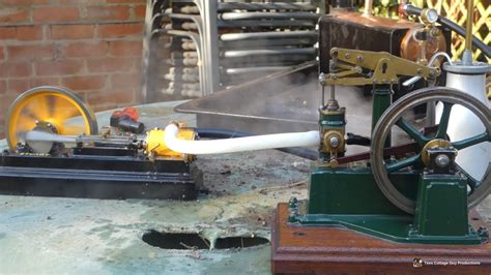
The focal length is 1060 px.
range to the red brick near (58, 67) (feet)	14.2
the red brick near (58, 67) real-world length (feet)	0.6
